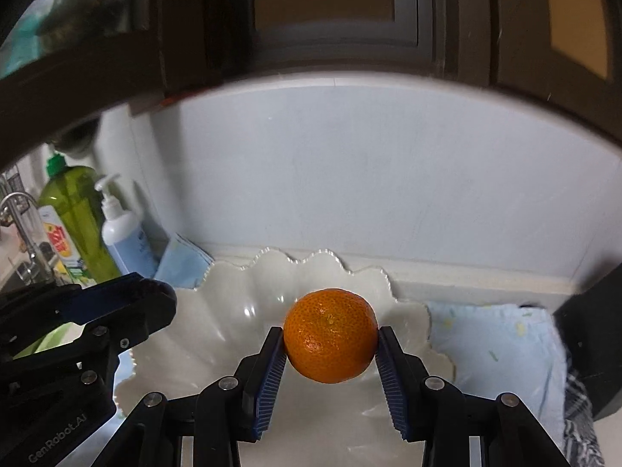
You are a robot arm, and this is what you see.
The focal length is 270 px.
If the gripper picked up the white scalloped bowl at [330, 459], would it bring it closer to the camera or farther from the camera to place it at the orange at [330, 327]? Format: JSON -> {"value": "closer"}
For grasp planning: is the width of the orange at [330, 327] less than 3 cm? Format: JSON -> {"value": false}
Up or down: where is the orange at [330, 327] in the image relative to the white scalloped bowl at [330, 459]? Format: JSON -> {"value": "up"}
